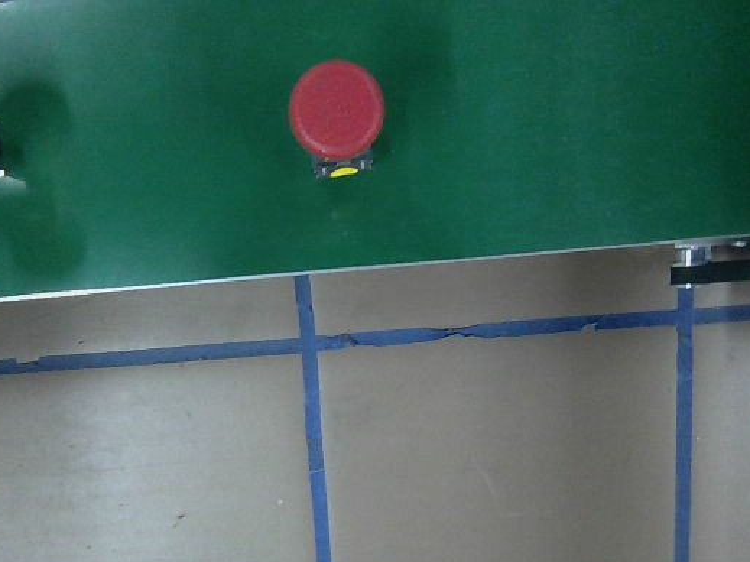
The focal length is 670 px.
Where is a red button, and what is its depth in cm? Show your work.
Location: (337, 101)
Edge pixels: (336, 61), (336, 159)
Size in pixels = 159 - 61 = 98 px
Real size ≈ 4.2 cm
Distance = focal length · real size / size in pixels = 670 · 4.2 / 98 = 28.7 cm
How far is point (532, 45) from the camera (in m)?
0.334
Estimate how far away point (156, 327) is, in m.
0.434
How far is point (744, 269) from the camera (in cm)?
37.0
